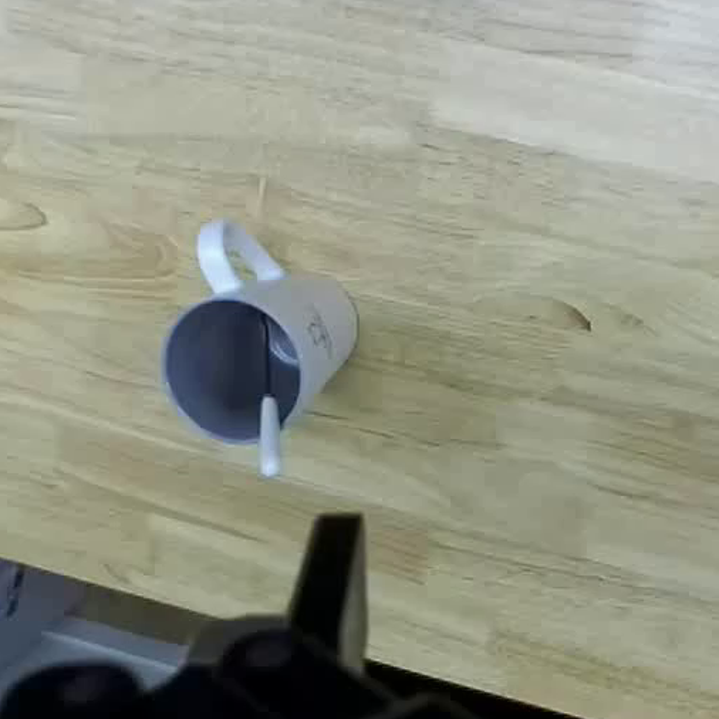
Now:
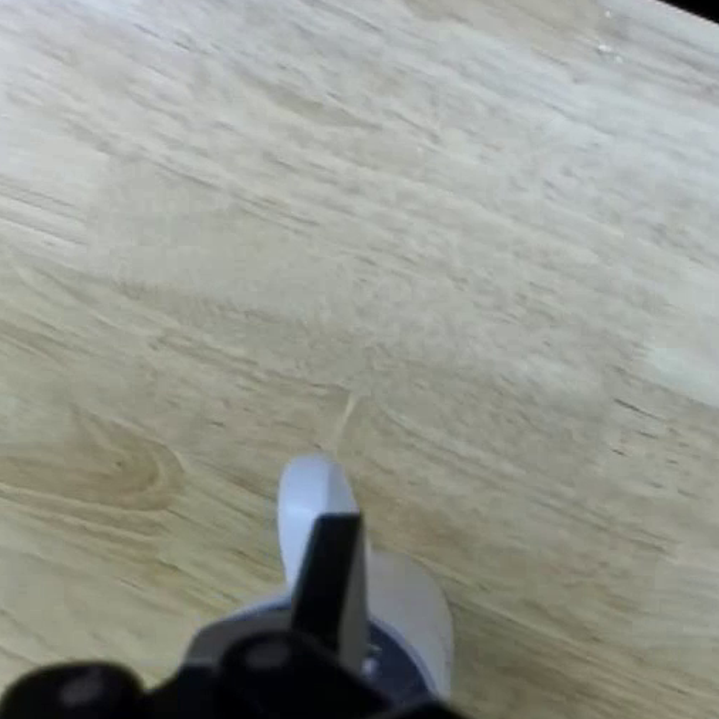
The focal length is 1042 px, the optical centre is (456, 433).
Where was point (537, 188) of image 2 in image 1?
[341, 12]
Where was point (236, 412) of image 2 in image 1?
[197, 204]
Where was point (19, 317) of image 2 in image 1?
[56, 171]
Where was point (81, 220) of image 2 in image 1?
[75, 101]
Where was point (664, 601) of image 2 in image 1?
[481, 270]
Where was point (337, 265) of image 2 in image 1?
[232, 94]
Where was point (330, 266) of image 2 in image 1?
[228, 96]
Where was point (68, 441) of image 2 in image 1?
[106, 243]
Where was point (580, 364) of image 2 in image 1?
[395, 125]
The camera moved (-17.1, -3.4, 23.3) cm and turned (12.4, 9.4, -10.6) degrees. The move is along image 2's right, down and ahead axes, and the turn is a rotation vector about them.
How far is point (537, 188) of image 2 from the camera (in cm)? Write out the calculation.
Match in image 1: (341, 12)
Lens distortion: small
Corrected for the turn = (341, 12) rotated by (-12.4, -9.4, 10.6) degrees = (234, 220)
Disparity in x = 234 − 537 = -303 px
Pixels from centre = 234 − 456 = -222 px
Depth = (focal length × move right − pixels from centre × move ahead) / disparity = (1042 × (-17.1) − (-222) × 23.3) / (-303) = (-17818.2 − (-5172.6)) / (-303) = -12645.6 / (-303) = 41.7 cm
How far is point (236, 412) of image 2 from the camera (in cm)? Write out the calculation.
Match in image 1: (197, 204)
Lens distortion: small
Corrected for the turn = (197, 204) rotated by (-12.4, -9.4, 10.6) degrees = (45, 366)
Disparity in x = 45 − 236 = -191 px
Pixels from centre = 45 − 456 = -411 px
Depth = (focal length × move right − pixels from centre × move ahead) / disparity = (1042 × (-17.1) − (-411) × 23.3) / (-191) = (-17818.2 − (-9576.3)) / (-191) = -8241.9 / (-191) = 43.2 cm
